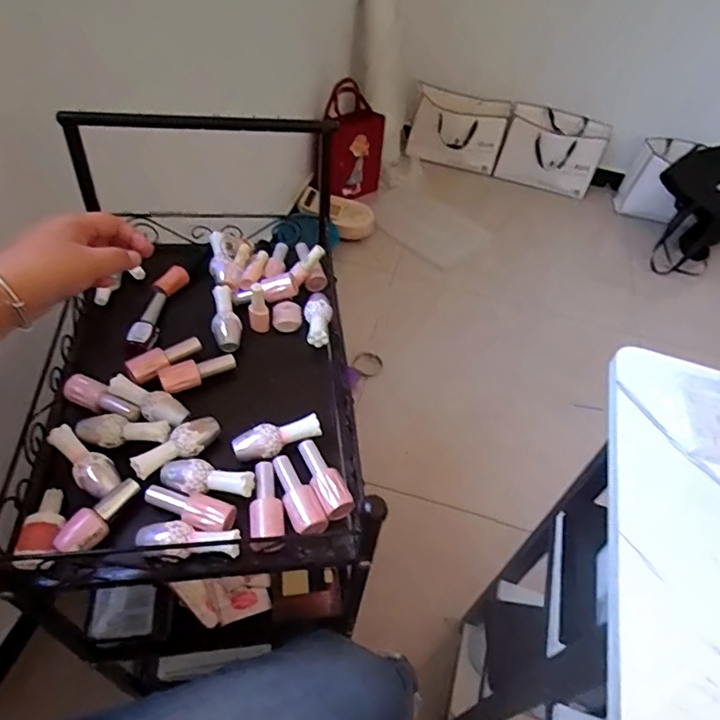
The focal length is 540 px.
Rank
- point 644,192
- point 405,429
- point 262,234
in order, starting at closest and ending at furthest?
point 262,234 < point 405,429 < point 644,192

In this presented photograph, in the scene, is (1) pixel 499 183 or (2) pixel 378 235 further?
(1) pixel 499 183

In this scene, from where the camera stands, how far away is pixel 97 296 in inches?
26.45

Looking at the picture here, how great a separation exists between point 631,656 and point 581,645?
6.31 inches

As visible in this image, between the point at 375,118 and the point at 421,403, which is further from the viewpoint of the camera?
the point at 375,118

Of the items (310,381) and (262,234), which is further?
(262,234)

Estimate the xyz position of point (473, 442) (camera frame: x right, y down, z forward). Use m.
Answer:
(0.288, 0.209, 1.359)

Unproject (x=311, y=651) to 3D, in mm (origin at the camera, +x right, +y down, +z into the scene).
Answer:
(-55, 334, 614)

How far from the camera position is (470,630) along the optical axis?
1005 millimetres

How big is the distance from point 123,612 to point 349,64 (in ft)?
5.793

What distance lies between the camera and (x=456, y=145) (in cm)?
209.7

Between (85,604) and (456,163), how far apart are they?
1982 mm

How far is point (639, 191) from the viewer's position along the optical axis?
6.739 ft

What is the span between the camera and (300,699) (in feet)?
1.793

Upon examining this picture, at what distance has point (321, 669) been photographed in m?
0.579

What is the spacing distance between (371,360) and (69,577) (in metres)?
1.125

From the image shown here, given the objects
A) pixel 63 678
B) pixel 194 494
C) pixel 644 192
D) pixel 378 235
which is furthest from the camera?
pixel 644 192

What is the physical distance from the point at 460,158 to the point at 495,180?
0.578 feet

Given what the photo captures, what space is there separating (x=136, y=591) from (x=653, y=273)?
1.924 meters

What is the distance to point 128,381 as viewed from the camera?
587mm

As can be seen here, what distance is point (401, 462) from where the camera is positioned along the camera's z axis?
137.0 cm

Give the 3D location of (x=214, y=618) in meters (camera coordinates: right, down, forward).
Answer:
(-0.183, 0.325, 0.675)

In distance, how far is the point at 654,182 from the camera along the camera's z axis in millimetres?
2020
